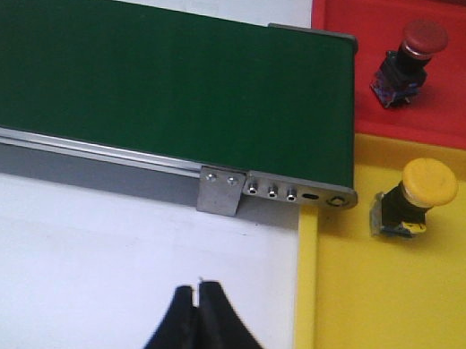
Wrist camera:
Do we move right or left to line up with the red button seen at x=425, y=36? right
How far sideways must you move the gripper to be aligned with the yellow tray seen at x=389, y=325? right 0.143 meters
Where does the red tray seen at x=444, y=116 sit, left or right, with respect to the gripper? right
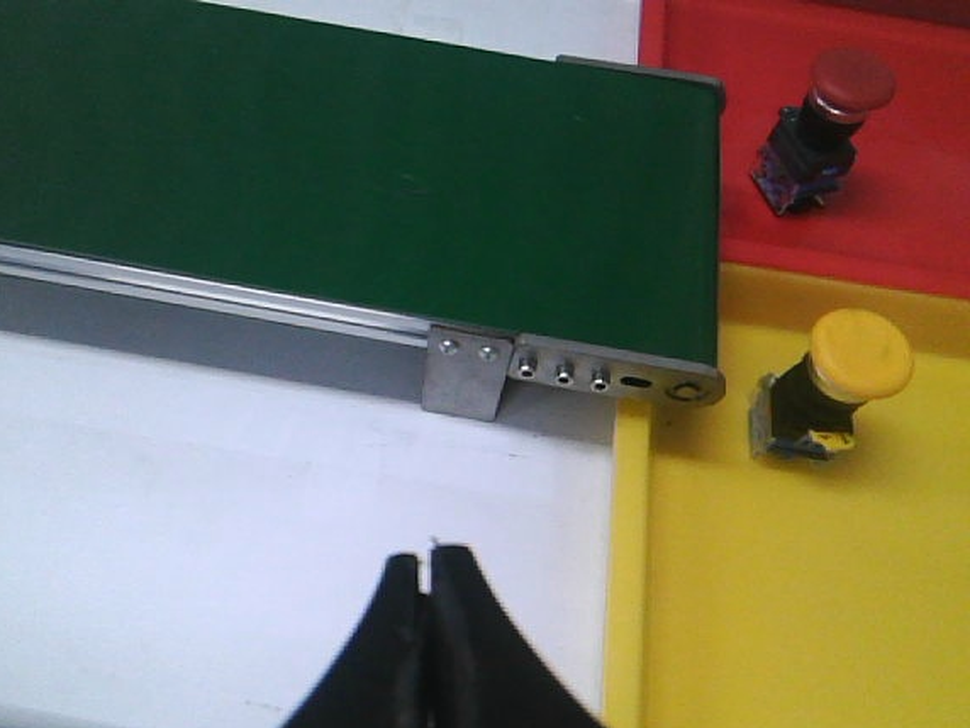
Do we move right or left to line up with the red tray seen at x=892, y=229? right
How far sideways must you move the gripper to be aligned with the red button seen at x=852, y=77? right 0.188 meters
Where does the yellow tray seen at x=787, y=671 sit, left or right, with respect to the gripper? right
